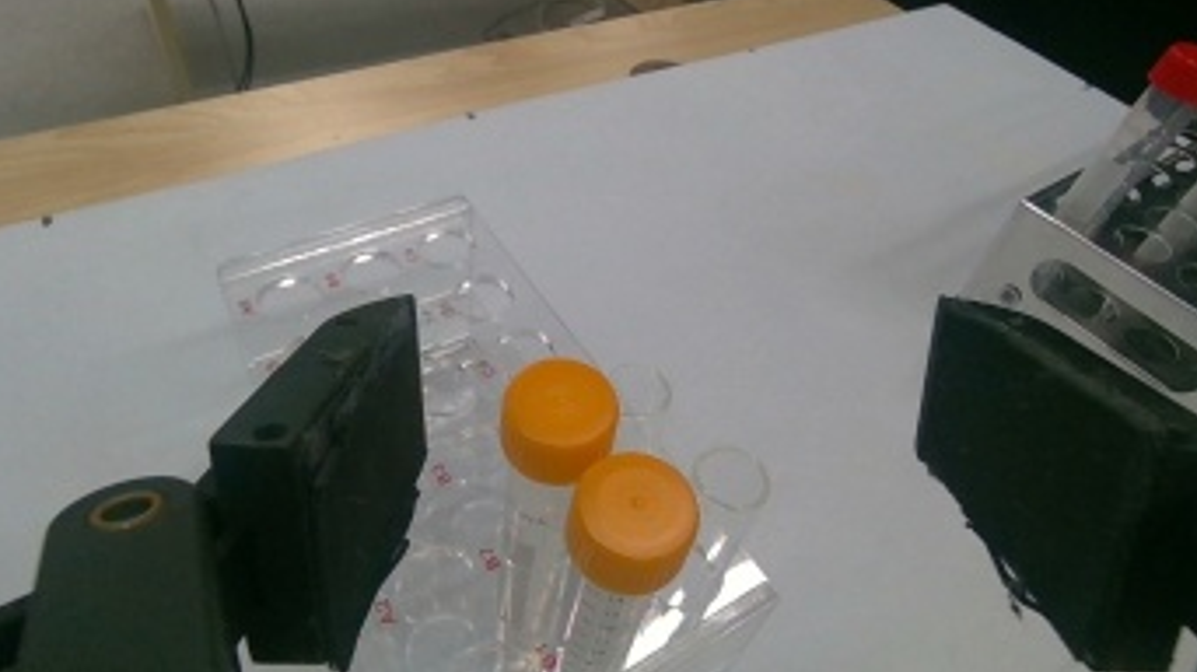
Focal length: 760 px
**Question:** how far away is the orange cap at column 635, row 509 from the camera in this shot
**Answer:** Approx. 120 millimeters

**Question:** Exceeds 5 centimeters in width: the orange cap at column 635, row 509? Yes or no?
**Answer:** No

